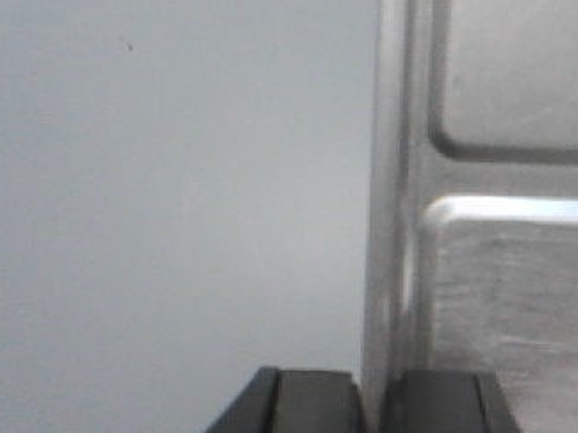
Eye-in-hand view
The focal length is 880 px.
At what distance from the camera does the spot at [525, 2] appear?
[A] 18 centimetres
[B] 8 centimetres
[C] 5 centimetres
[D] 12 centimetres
D
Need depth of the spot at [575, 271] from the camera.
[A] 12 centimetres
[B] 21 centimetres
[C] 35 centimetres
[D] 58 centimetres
A
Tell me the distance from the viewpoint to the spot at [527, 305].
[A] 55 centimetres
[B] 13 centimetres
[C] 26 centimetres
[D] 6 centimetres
B
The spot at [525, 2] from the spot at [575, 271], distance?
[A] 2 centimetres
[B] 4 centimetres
B
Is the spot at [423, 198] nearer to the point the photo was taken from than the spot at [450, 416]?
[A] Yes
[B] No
B
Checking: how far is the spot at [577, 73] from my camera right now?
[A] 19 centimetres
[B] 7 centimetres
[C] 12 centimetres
C
